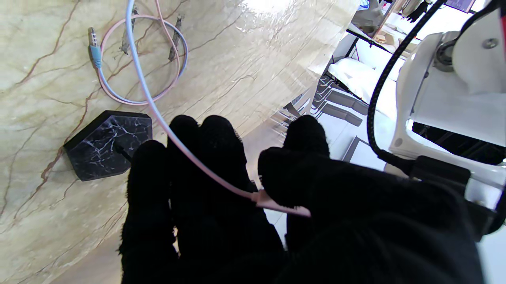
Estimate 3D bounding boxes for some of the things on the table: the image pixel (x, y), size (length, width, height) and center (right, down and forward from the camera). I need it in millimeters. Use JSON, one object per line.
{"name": "black marble pentagonal stand", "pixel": [102, 149], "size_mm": [92, 69, 17], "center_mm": [-161, 1, 239]}

